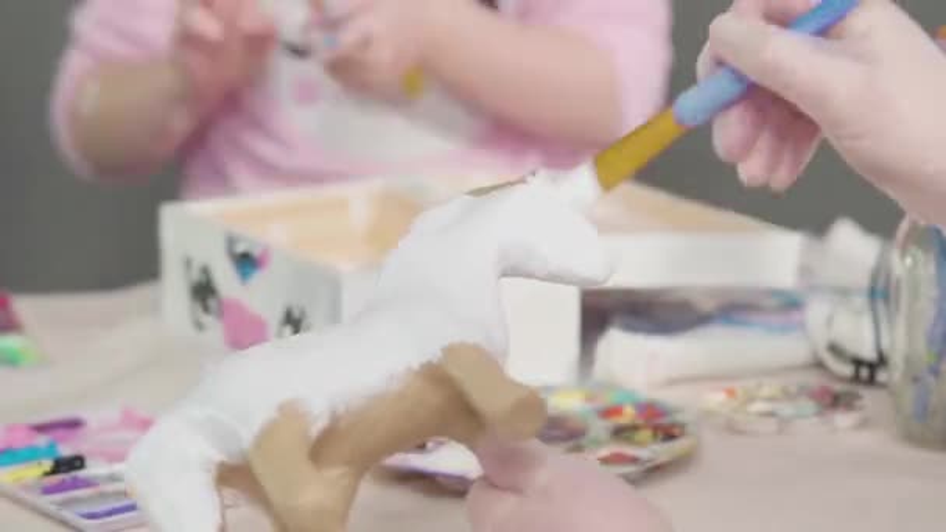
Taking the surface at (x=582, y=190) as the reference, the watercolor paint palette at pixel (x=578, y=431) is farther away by 0.24 meters.
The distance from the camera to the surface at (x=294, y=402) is 1.10 meters.
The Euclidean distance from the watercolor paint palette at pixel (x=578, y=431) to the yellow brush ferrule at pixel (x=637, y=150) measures 0.26 meters.
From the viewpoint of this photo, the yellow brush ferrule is 1.22 meters away.
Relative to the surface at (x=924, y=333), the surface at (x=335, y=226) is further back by 0.27 meters.
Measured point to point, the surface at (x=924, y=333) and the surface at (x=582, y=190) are 0.34 meters apart.
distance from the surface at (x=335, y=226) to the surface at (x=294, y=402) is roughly 0.64 meters
